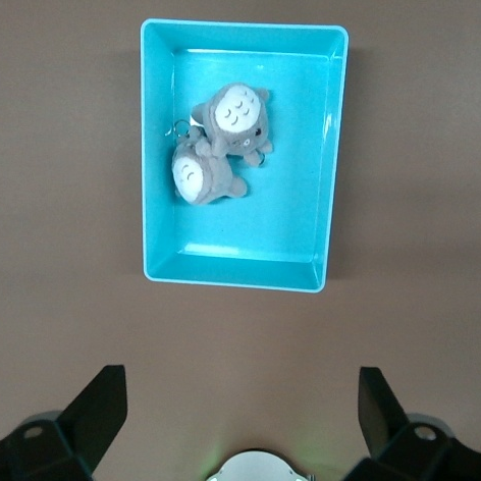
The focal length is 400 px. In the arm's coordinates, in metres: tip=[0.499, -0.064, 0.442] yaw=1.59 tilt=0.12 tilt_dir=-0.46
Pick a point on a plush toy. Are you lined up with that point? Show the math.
Plush toy: pixel (233, 118)
Spot straight below the gripper: (277, 223)
Offset right in the image ~ -0.051 m
Offset up in the image ~ 0.147 m
Image right, in the arm's axes = (cos(yaw), sin(yaw)) = (cos(1.59), sin(1.59)) = (-0.019, 1.000)
Image up, in the arm's axes = (-sin(yaw), cos(yaw)) = (-1.000, -0.019)
Move = offset right * image right + offset up * image up = -0.051 * (-0.019, 1.000) + 0.147 * (-1.000, -0.019) = (-0.146, -0.054) m
New position = tip + move = (0.499, -0.064) + (-0.146, -0.054) = (0.353, -0.118) m
Distance to move = sqrt((-0.146)**2 + (-0.054)**2) = 0.156 m
Lined up (within 0.02 m)? 0.156 >= 0.02, so no
